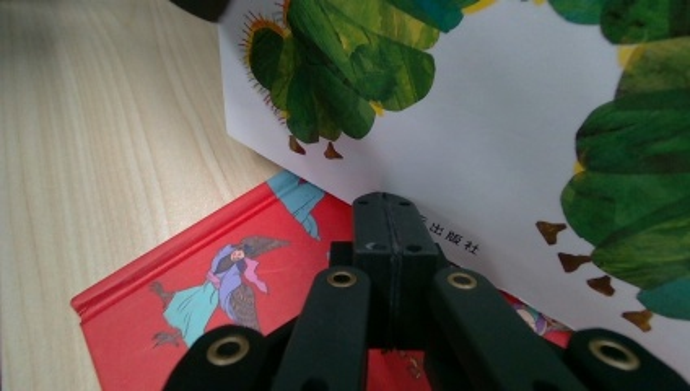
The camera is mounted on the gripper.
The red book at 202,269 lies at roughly 4.4 in from the camera.
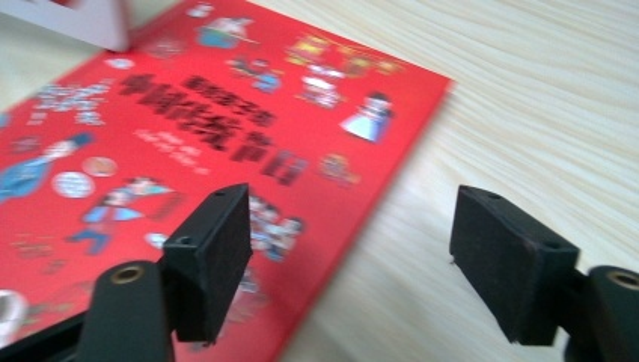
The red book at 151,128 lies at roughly 6.0 in from the camera.
